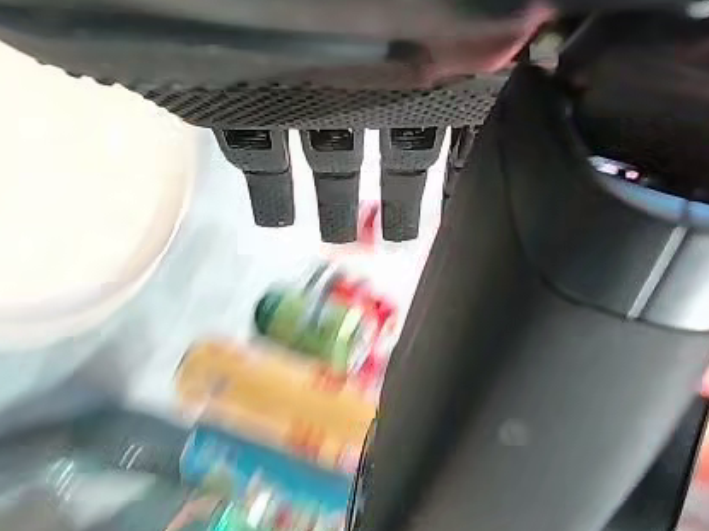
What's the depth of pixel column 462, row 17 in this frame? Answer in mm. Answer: I'd estimate 50 mm.
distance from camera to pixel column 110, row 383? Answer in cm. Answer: Approximately 38.9 cm.
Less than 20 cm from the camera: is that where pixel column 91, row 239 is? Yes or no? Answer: No
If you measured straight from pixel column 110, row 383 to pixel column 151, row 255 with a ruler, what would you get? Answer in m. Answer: About 0.108 m.
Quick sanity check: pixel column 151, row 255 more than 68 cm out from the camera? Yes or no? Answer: No
